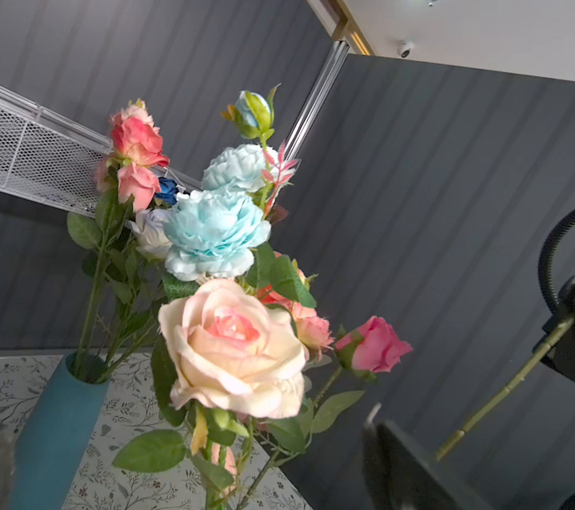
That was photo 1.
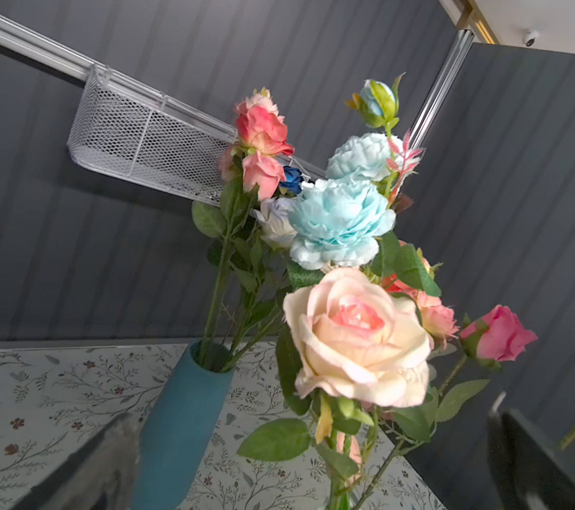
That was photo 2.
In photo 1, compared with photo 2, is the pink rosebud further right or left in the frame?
Left.
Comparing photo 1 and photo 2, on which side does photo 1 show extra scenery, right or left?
Right.
